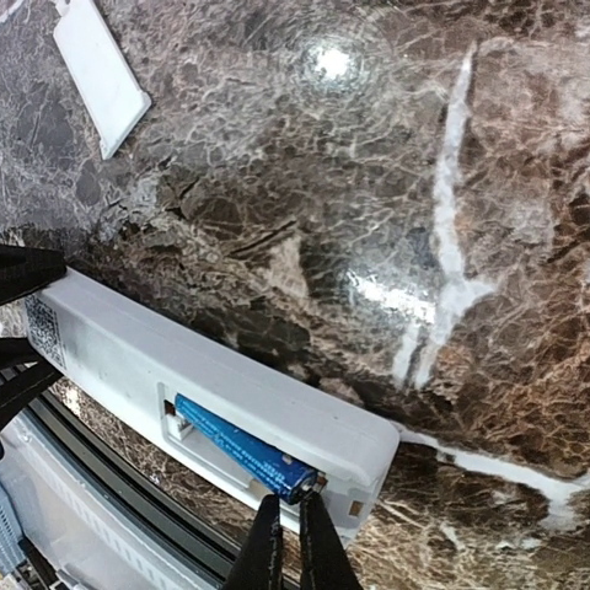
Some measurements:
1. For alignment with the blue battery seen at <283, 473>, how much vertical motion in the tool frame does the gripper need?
1.2 cm up in the wrist view.
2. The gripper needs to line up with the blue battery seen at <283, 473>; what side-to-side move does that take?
Best guess: 0.2 cm to the left.
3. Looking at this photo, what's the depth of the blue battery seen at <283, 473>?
9.0 cm or so.
